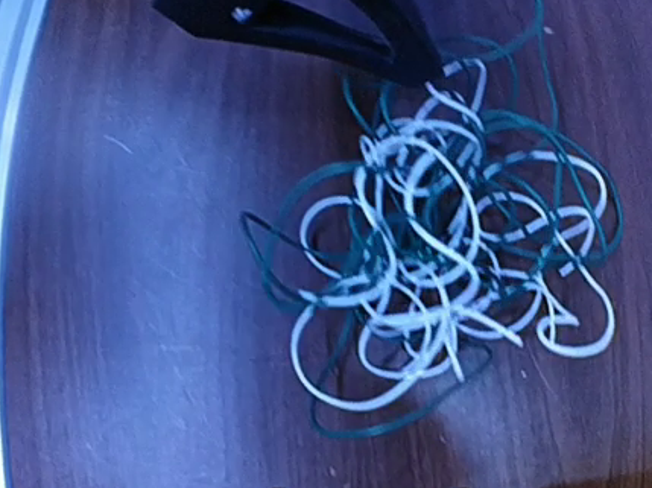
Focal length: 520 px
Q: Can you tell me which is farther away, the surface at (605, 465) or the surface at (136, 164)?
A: The surface at (136, 164).
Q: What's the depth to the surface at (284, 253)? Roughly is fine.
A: 220 millimeters.
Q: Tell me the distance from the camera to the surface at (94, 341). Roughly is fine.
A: 218 millimeters.
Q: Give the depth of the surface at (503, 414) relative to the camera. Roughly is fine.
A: 197 millimeters.
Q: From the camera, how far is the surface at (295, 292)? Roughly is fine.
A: 216 millimeters.
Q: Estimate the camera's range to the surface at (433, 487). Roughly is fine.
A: 193 millimeters.
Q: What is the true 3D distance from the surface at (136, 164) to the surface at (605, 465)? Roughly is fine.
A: 256 millimeters.
